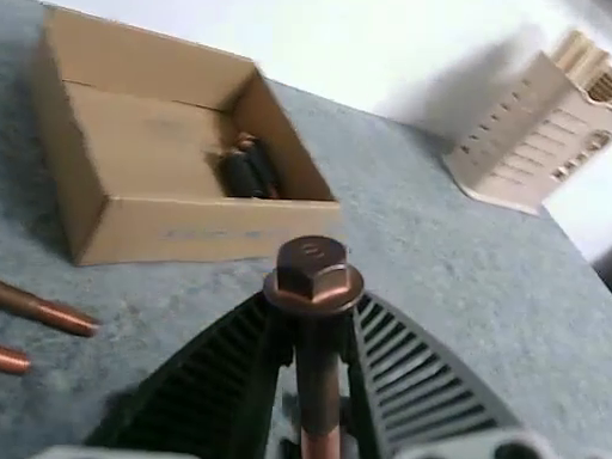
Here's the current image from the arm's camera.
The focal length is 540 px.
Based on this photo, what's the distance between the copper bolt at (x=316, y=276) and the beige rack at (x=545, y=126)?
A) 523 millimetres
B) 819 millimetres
A
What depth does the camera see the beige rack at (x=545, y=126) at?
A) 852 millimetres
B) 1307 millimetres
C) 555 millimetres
C
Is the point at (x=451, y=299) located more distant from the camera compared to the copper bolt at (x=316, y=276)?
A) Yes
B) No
A
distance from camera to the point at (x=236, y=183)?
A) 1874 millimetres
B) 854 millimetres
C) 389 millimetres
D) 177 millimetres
C
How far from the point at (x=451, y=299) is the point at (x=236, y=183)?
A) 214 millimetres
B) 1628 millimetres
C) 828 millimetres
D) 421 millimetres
A
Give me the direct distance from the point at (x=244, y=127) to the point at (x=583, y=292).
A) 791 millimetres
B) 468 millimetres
B
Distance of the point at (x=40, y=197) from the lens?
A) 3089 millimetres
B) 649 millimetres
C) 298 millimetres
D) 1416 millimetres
C
